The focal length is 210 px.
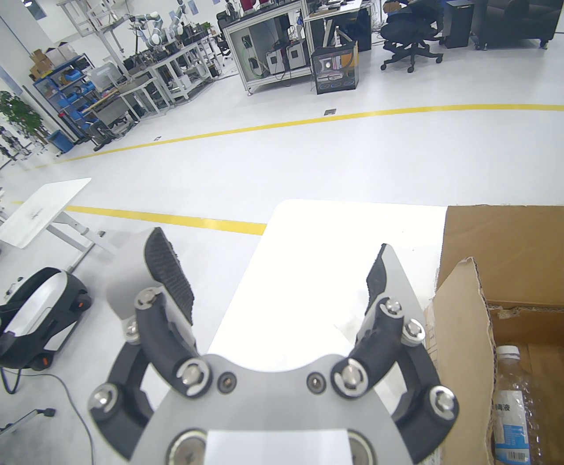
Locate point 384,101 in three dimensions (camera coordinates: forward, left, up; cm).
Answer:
(201.1, -109.0, 131.5)

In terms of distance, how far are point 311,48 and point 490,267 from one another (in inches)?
127.27

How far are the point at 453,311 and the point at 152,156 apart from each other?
3419mm

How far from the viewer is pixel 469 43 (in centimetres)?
235.4

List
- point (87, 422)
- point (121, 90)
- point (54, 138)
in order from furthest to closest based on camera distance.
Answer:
point (54, 138)
point (121, 90)
point (87, 422)

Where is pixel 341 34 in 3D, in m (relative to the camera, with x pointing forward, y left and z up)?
(2.811, -0.947, 2.848)

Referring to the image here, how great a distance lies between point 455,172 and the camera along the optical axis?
1298mm

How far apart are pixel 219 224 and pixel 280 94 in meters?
2.241

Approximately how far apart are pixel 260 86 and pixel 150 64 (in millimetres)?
2388

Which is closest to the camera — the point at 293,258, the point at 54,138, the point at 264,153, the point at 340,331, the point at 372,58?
the point at 340,331

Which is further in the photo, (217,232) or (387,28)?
(387,28)

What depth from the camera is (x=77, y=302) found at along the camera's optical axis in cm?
139.0

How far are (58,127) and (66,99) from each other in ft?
2.515

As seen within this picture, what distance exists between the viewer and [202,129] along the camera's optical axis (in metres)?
2.885

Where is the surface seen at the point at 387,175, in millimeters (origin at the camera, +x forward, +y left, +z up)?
(1441, -787, 410)

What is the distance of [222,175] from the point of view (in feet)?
6.660

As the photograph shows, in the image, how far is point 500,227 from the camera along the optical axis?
0.719 feet

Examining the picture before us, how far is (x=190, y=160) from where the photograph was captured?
7.997 feet

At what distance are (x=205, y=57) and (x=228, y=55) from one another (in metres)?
1.492

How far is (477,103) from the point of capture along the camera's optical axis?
5.335 ft

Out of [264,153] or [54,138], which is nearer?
[264,153]

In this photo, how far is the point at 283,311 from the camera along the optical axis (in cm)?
47.8

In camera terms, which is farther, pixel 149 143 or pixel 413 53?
pixel 149 143
